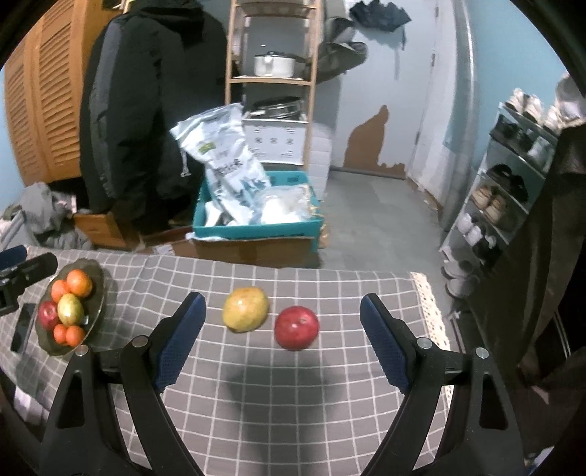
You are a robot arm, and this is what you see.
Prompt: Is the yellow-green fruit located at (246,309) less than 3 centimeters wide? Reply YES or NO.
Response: NO

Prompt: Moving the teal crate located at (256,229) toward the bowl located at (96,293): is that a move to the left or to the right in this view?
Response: left

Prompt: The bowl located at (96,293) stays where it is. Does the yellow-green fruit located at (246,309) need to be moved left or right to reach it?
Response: left

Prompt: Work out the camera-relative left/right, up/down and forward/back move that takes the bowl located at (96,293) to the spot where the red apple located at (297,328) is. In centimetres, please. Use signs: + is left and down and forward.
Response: (-43.1, 0.9, -4.9)

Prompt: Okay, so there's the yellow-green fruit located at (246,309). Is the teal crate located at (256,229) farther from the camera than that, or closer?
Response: farther

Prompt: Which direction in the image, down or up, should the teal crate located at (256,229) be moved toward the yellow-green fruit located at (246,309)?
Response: down

